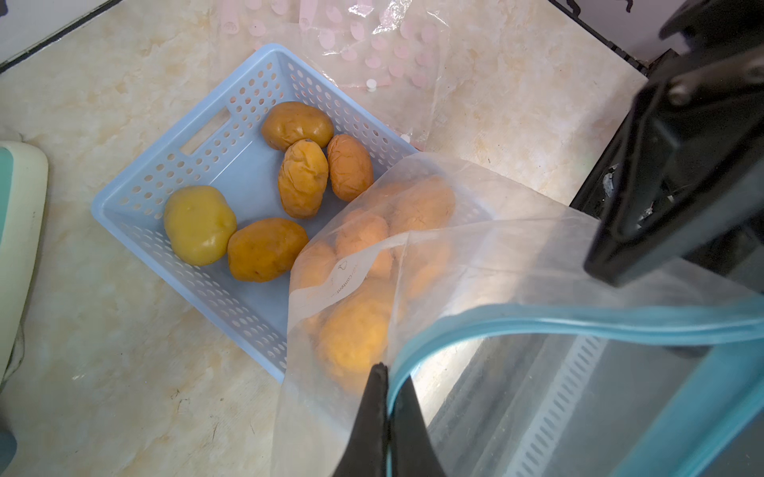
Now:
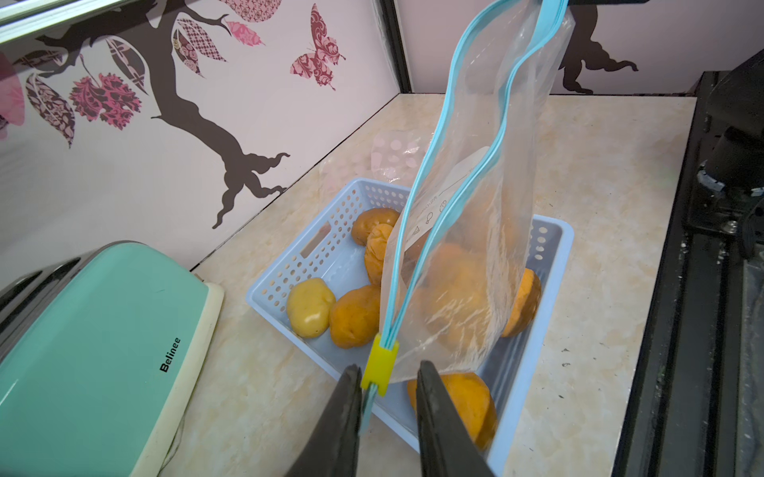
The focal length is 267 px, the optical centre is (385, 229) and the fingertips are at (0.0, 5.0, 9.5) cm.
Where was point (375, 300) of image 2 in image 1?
[288, 245]
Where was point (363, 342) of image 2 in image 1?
[268, 280]
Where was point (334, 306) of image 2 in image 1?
[234, 239]
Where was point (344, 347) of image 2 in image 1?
[245, 282]
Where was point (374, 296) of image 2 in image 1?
[287, 239]
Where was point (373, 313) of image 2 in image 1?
[284, 259]
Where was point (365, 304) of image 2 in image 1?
[275, 248]
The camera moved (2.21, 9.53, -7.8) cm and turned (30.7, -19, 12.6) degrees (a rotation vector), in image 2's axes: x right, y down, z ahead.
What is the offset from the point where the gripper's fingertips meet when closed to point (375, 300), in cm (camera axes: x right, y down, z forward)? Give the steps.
In image 1: (288, 245)
Lens distortion: small
With the camera's turn undone = (288, 245) rotated by (-30.7, 19, -12.6) degrees = (396, 419)
Disparity in y = 419 - 300 = 119 px
Pixels from centre = 419 - 229 = 190 px
Depth = (focal length × move down - pixels from centre × move ahead) / disparity = (267 × 9.53 - 190 × (-7.8)) / 119 = (2544.51 - (-1482)) / 119 = 4026.51 / 119 = 33.8 cm
Right of the camera ≈ -1.2 cm
Down from the camera ≈ 8.5 cm
From the fingertips = (right, down, depth) - fingertips = (-1.2, 8.5, 33.8) - (0.0, 5.0, 9.5) = (-1.2, 3.5, 24.3) cm
Between the fingers? no
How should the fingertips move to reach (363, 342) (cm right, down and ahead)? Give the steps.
In image 1: (268, 280)
Lens distortion: small
With the camera's turn undone = (268, 280) rotated by (-30.7, 19, -12.6) degrees = (379, 474)
Disparity in y = 474 - 342 = 132 px
Pixels from centre = 474 - 229 = 245 px
Depth = (focal length × move down - pixels from centre × move ahead) / disparity = (267 × 9.53 - 245 × (-7.8)) / 132 = (2544.51 - (-1911)) / 132 = 4455.51 / 132 = 33.8 cm
Right of the camera ≈ -2.8 cm
Down from the camera ≈ 13.4 cm
From the fingertips = (right, down, depth) - fingertips = (-2.8, 13.4, 33.8) - (0.0, 5.0, 9.5) = (-2.8, 8.4, 24.3) cm
Between the fingers? no
